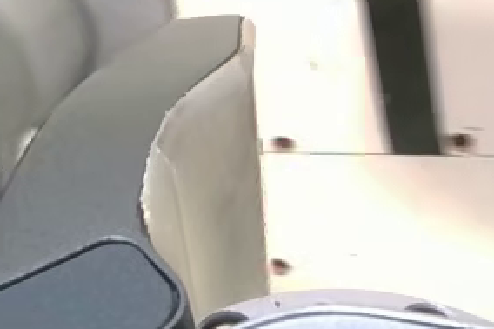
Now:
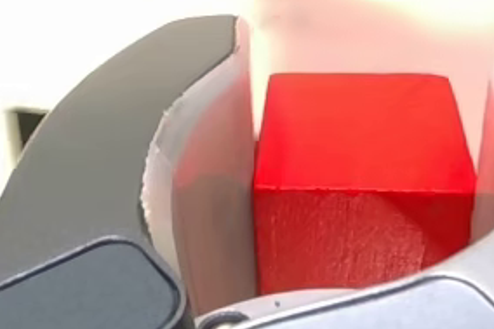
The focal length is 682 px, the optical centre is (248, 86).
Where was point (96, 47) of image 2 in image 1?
out of view
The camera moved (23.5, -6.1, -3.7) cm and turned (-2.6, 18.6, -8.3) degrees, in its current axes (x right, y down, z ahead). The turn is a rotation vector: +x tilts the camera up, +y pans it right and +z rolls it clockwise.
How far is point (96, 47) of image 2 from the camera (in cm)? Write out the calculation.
In image 1: out of view, so can't triangulate
Estimated depth ~ 19.7 cm
